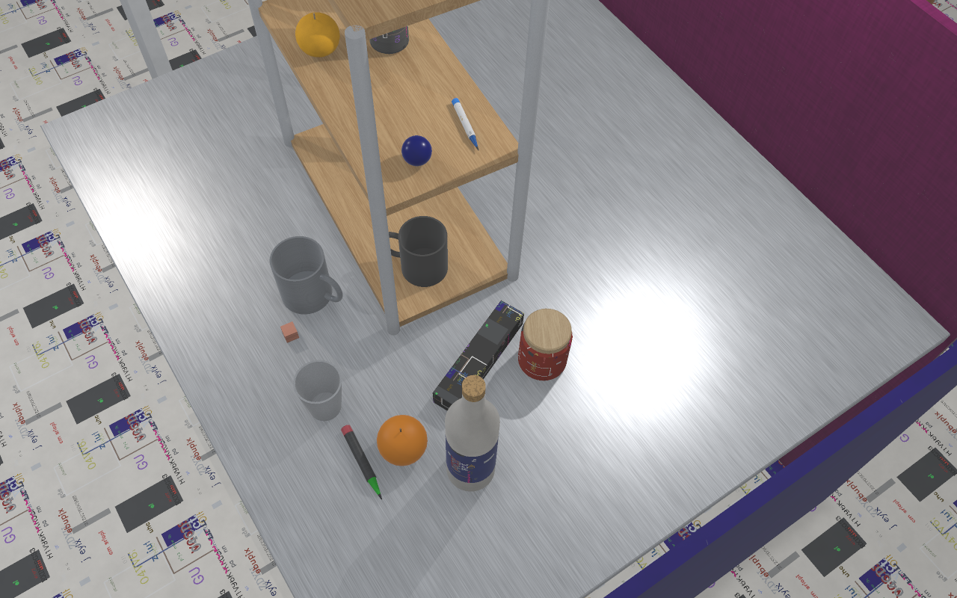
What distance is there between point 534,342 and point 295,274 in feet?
1.50

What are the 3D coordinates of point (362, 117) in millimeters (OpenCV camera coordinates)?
(-136, -212, 1020)

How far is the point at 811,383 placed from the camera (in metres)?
1.45

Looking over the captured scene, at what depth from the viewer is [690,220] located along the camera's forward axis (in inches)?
63.59

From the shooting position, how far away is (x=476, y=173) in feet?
4.07

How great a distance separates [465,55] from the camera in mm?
1820

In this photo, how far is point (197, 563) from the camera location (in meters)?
2.04

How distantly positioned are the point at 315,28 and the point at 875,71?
2.858 ft

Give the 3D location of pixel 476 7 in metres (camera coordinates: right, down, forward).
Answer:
(-0.004, -0.634, 1.896)

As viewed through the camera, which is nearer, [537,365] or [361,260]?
[537,365]

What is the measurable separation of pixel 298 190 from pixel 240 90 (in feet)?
0.95

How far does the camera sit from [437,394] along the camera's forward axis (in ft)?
4.53

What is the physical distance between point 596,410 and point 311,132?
76.5cm

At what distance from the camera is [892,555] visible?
2.08 metres

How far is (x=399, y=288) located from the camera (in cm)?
150.7

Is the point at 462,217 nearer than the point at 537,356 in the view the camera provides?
No

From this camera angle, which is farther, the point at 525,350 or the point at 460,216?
the point at 460,216
